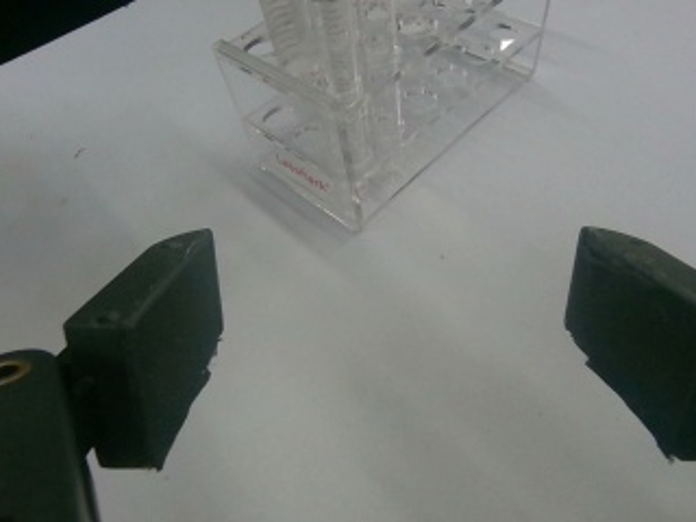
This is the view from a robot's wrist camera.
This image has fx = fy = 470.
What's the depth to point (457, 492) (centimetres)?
The camera is 16.0cm from point (457, 492).
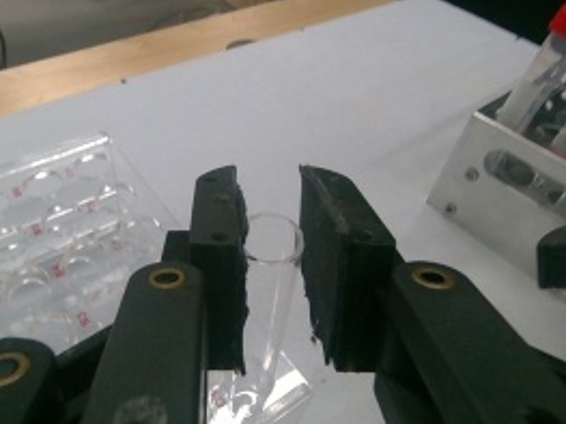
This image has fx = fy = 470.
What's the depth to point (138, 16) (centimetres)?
The camera is 190.0cm from point (138, 16).
